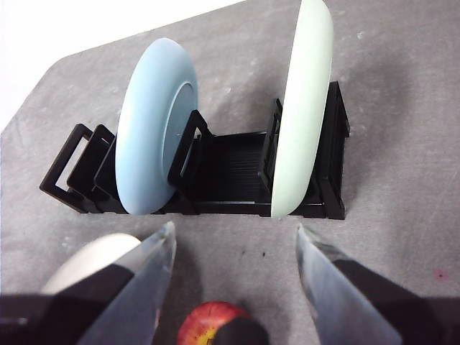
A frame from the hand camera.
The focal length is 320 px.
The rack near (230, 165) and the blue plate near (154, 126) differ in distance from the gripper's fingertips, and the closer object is the blue plate.
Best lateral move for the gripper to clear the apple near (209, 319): right.
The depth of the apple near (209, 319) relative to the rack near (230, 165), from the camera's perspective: closer.
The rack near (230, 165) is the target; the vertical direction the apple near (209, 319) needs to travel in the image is up.
